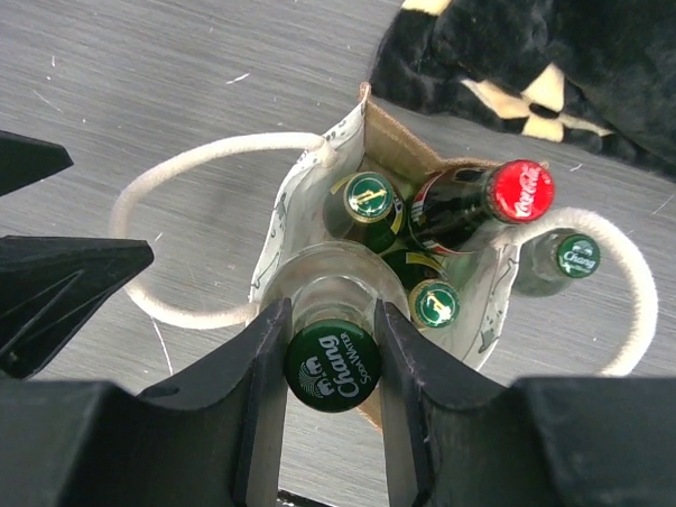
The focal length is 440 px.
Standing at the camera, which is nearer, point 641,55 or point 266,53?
point 641,55

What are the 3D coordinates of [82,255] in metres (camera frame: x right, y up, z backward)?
(-0.107, -0.001, -0.182)

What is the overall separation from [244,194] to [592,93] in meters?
0.320

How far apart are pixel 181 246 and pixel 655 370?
48.3 cm

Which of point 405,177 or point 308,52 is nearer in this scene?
point 405,177

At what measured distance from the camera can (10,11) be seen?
438 millimetres

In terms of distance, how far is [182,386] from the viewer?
7.6 centimetres

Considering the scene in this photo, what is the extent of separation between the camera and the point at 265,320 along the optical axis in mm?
122

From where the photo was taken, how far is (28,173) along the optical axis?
0.783ft

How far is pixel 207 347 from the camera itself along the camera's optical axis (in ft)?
1.431

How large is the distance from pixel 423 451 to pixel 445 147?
1.308 ft

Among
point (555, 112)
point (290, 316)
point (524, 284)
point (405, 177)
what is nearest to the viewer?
point (290, 316)

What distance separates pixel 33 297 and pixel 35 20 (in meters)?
0.404

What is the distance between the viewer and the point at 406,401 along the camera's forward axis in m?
0.080

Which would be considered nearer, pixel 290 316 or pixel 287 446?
pixel 290 316

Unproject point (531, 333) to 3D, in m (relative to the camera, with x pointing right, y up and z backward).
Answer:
(0.190, -0.079, -0.429)

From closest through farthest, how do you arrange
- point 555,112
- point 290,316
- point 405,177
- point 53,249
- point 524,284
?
point 290,316
point 53,249
point 524,284
point 405,177
point 555,112

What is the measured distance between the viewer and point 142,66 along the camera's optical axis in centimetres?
43.6

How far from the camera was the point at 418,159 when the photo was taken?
12.02 inches

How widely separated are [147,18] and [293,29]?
0.478ft

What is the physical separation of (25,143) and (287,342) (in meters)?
0.196

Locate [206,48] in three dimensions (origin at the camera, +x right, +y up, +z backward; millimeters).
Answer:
(-130, 202, -434)

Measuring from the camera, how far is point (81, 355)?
0.438 m
